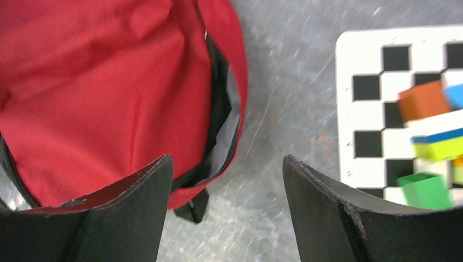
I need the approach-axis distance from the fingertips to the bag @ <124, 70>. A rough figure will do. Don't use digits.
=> Fourteen centimetres
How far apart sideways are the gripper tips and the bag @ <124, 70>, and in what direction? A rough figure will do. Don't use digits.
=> Twelve centimetres left
